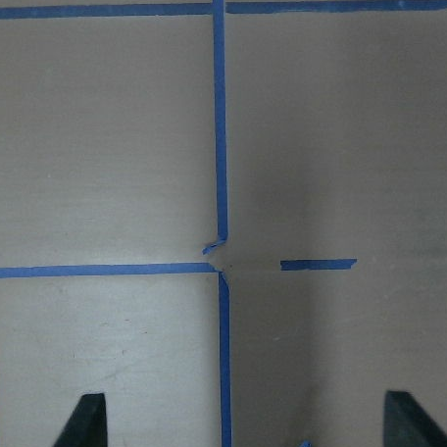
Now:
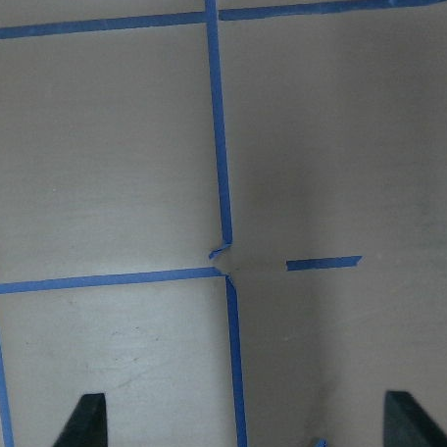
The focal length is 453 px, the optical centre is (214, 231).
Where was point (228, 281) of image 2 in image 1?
[221, 278]
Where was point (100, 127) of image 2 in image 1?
[99, 115]
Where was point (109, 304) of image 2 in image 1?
[99, 294]
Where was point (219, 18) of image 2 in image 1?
[226, 10]
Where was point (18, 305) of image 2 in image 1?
[7, 291]
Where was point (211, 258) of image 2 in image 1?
[205, 253]
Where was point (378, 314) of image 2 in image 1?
[370, 318]
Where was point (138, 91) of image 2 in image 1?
[140, 80]
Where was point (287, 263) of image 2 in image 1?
[281, 262]
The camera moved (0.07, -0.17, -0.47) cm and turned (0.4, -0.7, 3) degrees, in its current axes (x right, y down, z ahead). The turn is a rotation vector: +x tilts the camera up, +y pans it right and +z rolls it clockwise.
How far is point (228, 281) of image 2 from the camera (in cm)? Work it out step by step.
Same point in image 1: (221, 278)
Lens distortion: small
Without the rotation = (221, 278) rotated by (-0.4, 0.7, -3) degrees = (229, 281)
Shift in x = 229 - 228 = 1 px, too small to triangulate
Estimated depth ≈ 45.2 cm
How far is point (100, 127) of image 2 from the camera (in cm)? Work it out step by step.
Same point in image 1: (99, 115)
Lens distortion: small
Without the rotation = (99, 115) rotated by (-0.4, 0.7, -3) degrees = (99, 125)
Shift in y = 125 - 127 = -2 px, too small to triangulate
Estimated depth ≈ 43.3 cm
